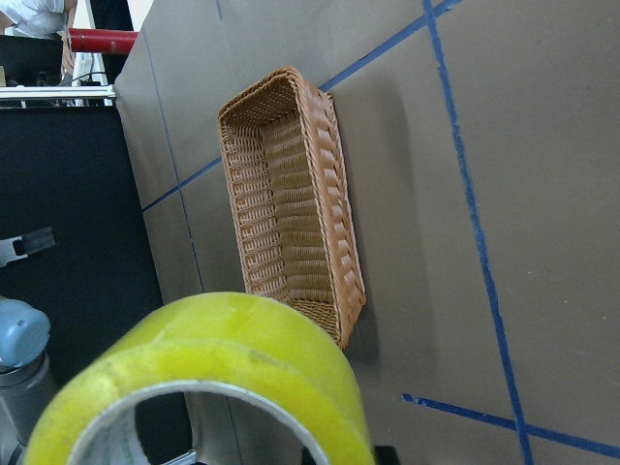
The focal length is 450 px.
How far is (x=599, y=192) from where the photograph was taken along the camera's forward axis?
0.33 meters

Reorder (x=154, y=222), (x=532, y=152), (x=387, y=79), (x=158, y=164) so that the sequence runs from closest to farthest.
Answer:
(x=532, y=152) → (x=387, y=79) → (x=158, y=164) → (x=154, y=222)

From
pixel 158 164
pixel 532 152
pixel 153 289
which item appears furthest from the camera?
pixel 153 289

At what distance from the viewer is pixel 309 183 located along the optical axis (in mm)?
626

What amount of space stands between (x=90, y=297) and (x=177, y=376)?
1432mm

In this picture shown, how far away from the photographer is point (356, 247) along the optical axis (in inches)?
22.74

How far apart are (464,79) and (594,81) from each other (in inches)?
4.38

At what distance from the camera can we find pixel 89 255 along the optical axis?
54.47 inches

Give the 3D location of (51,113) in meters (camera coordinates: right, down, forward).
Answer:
(-0.789, -0.357, 1.361)

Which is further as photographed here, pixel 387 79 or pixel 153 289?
pixel 153 289

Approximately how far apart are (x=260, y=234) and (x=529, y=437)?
456 mm

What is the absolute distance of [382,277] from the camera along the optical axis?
55.0cm

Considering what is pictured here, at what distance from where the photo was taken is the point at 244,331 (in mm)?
118

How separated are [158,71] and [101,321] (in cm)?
78.6

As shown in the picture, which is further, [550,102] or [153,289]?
[153,289]

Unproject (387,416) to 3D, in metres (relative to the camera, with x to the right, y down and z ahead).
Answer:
(0.100, 0.244, 0.591)

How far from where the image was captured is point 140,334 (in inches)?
4.62

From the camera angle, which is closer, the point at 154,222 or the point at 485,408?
the point at 485,408

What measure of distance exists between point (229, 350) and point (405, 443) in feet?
1.77

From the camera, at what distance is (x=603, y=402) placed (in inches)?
14.07

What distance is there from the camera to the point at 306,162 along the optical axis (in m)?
0.62

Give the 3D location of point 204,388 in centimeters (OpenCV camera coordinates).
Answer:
(-2.6, 3.9, 11.1)

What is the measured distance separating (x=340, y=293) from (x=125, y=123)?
1151mm
